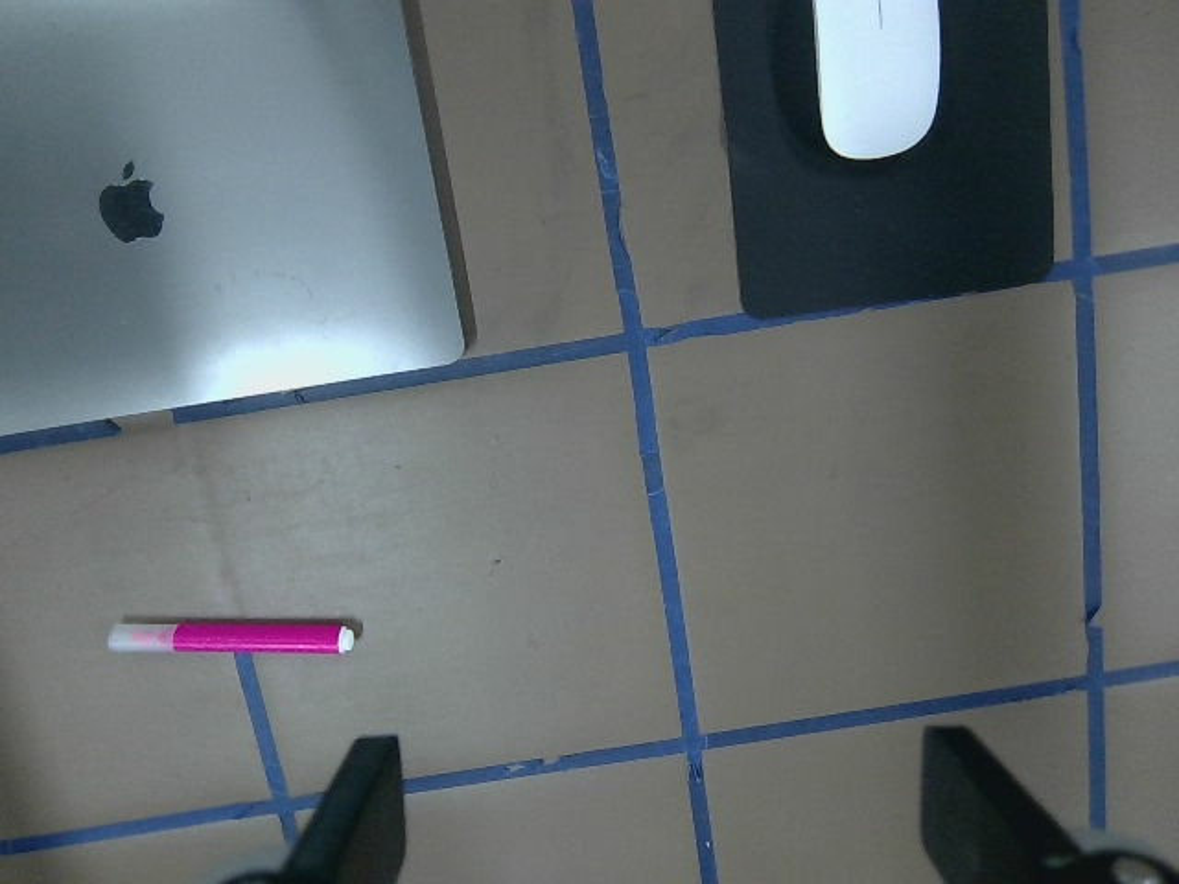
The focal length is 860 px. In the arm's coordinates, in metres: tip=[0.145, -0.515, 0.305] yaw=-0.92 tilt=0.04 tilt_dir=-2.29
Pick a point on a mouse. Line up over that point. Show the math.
Mouse: at (877, 46)
Going straight down, the gripper lands at: (612, 464)
Gap right in the image ~ 0.128 m
Gap up in the image ~ 0.203 m
Image right, in the arm's axes = (cos(yaw), sin(yaw)) = (cos(-0.92), sin(-0.92)) = (0.606, -0.796)
Image up, in the arm's axes = (-sin(yaw), cos(yaw)) = (0.796, 0.606)
Move = gap right * image right + gap up * image up = 0.128 * (0.606, -0.796) + 0.203 * (0.796, 0.606) = (0.239, 0.021) m
New position = tip + move = (0.145, -0.515) + (0.239, 0.021) = (0.384, -0.494) m
Length of the move = sqrt(0.239**2 + 0.021**2) = 0.240 m
Lined up already (within 0.02 m)? 0.240 >= 0.02, so no
